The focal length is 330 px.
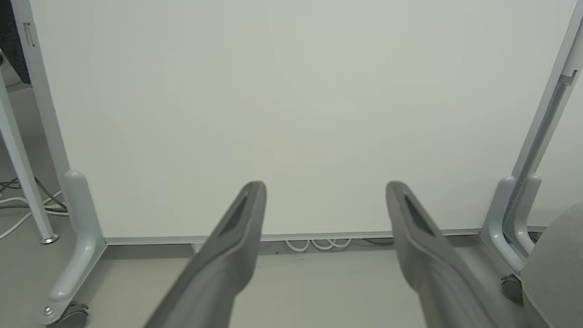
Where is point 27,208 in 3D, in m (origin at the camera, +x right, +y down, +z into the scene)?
(-0.731, 0.124, 0.986)

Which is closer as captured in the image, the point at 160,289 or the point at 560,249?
the point at 560,249

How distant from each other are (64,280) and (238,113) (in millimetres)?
448

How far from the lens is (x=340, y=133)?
26.05 inches

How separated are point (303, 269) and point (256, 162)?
0.29 metres

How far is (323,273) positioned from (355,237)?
0.12 m

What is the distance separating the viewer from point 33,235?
0.88m

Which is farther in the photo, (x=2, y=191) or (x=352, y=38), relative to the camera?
(x=2, y=191)

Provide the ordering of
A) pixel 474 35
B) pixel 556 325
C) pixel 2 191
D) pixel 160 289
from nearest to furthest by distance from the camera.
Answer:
1. pixel 556 325
2. pixel 474 35
3. pixel 160 289
4. pixel 2 191

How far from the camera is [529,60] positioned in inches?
23.72

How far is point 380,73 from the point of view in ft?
2.00

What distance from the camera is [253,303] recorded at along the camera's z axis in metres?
0.70

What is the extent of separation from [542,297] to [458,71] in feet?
1.48

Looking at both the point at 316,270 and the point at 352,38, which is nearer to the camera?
the point at 352,38

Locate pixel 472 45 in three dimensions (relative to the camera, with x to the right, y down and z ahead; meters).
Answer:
(0.346, -0.229, 0.588)

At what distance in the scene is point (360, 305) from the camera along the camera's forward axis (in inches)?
27.22

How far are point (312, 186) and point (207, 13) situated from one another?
38.1cm

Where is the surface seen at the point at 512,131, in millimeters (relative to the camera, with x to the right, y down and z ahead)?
(496, -76, 676)

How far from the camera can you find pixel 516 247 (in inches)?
30.92

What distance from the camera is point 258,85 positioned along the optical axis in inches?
24.16

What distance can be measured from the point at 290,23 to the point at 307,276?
543 millimetres

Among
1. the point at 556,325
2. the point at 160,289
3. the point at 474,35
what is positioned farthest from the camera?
the point at 160,289

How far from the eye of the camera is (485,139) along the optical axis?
68.3 centimetres
